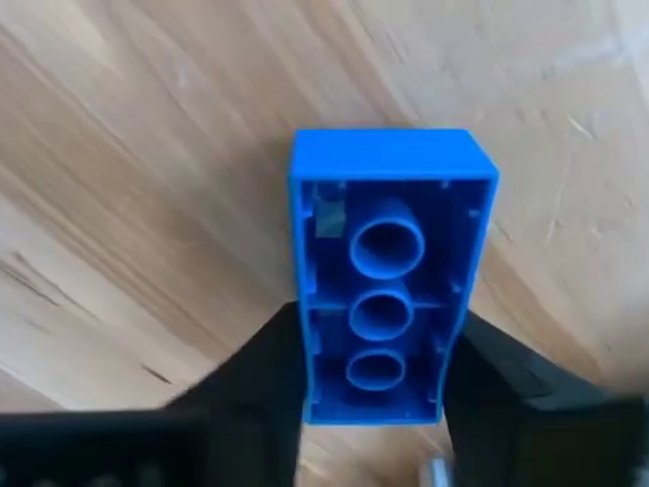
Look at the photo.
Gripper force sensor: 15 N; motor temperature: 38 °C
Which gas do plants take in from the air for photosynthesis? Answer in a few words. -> Carbon dioxide
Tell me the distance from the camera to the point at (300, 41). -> around 8.2 centimetres
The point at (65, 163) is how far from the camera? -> around 9.6 centimetres
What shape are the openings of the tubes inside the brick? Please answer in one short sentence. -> The tube openings are round.
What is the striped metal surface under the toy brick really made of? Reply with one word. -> Wood
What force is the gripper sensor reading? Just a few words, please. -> 15 N
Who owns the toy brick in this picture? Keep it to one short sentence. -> I can't tell who owns it from the photo.
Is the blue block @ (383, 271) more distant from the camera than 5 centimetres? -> yep
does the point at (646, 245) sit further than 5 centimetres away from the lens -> yep
